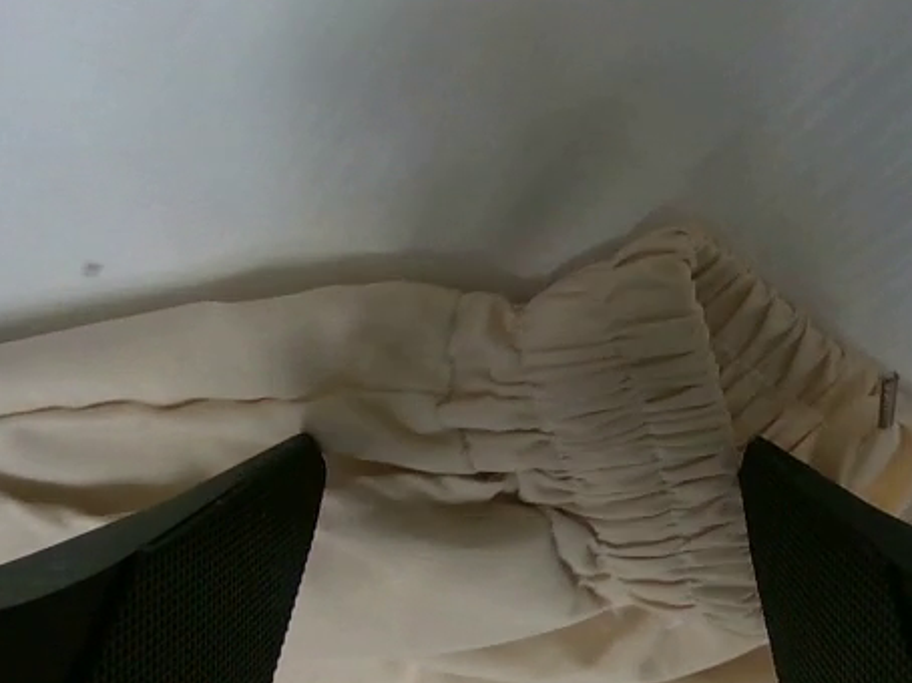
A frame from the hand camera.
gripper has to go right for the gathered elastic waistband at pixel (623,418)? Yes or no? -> yes
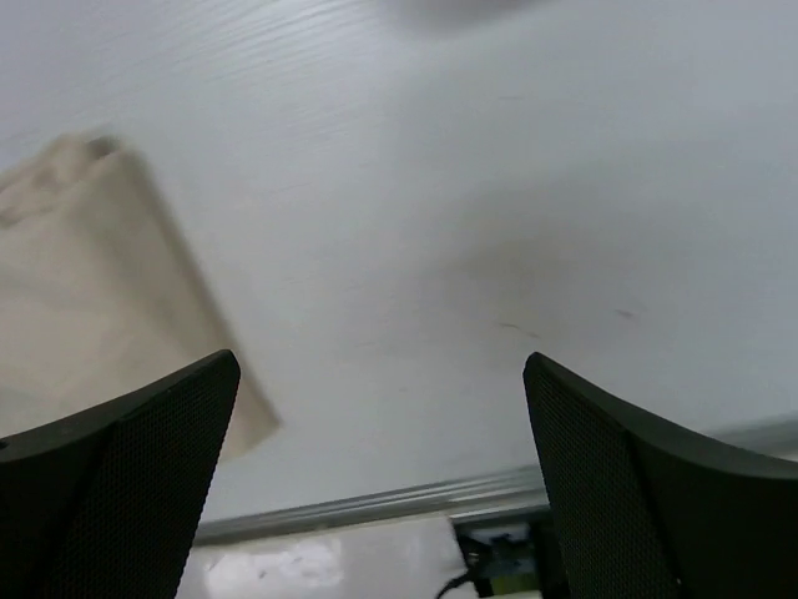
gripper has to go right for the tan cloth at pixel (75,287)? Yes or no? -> no
